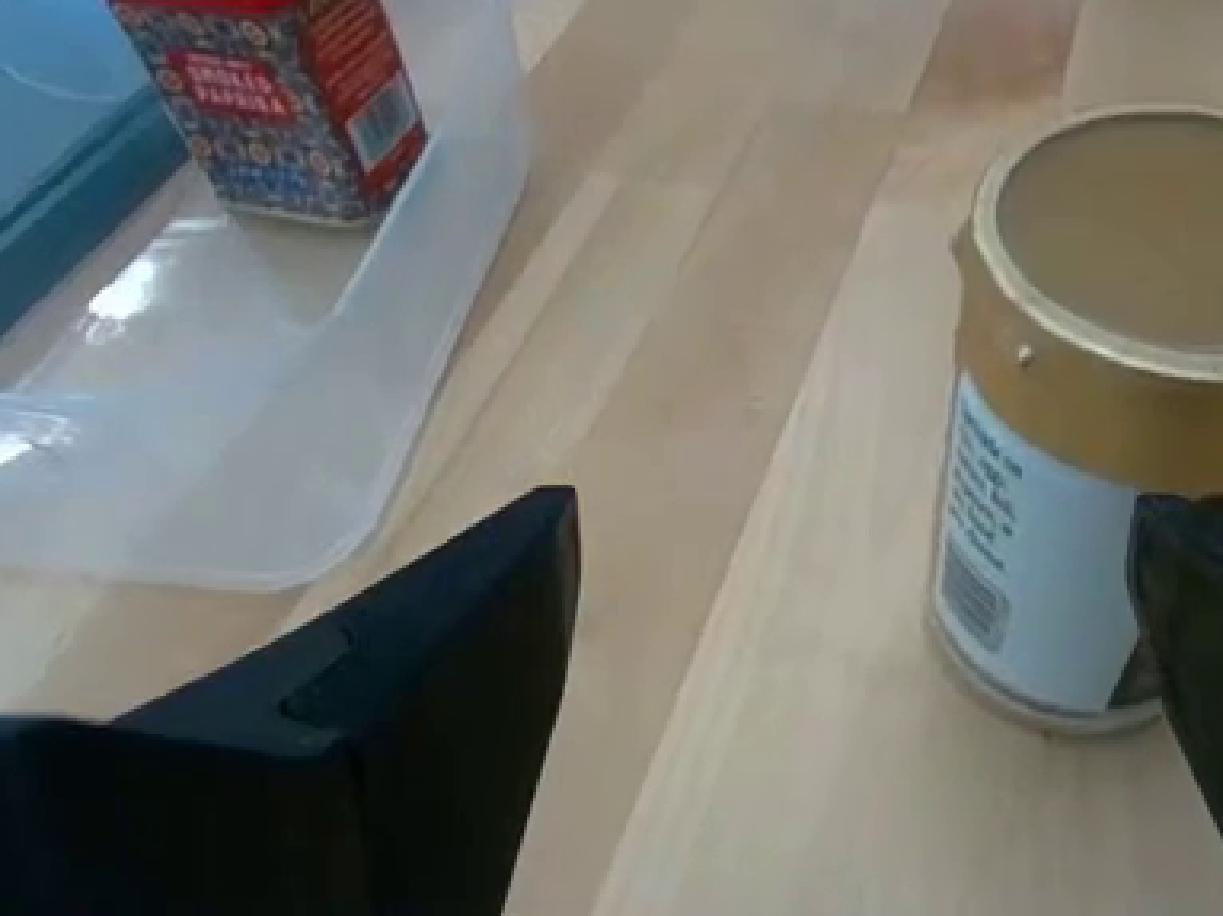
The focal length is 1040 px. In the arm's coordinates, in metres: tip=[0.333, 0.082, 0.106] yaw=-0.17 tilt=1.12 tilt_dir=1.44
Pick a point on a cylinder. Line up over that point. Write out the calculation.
Cylinder: at (1186, 256)
Spot straight below the gripper: (849, 890)
Offset right in the image ≈ 0.052 m
Offset up in the image ≈ 0.047 m
Image right, in the arm's axes = (cos(yaw), sin(yaw)) = (cos(-0.17), sin(-0.17)) = (0.986, -0.169)
Image up, in the arm's axes = (-sin(yaw), cos(yaw)) = (0.169, 0.986)
Move = offset right * image right + offset up * image up = 0.052 * (0.986, -0.169) + 0.047 * (0.169, 0.986) = (0.059, 0.038) m
New position = tip + move = (0.333, 0.082) + (0.059, 0.038) = (0.392, 0.120) m
Distance to move = sqrt(0.059^2 + 0.038^2) = 0.070 m
Lined up to begin with (within 0.02 m)? 0.070 >= 0.02, so no
